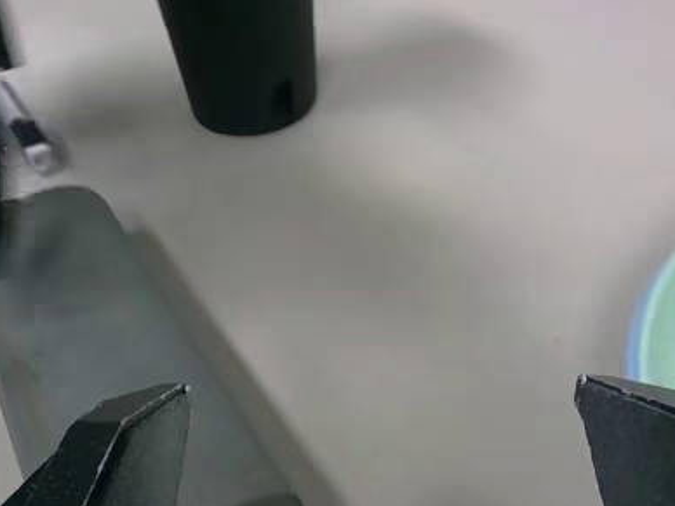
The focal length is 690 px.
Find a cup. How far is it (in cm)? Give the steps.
Location: (227, 21)
Edges: (166, 26), (312, 21)
Apparent size = sqrt((312 - 166)^2 + (26 - 21)^2) = 146 px
Physical size ≈ 5.6 cm
Depth = focal length * physical size / apparent size = 690 * 5.6 / 146 = 26.5 cm
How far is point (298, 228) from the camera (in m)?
0.260
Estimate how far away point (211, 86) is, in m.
0.277
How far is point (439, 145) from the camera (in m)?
0.287
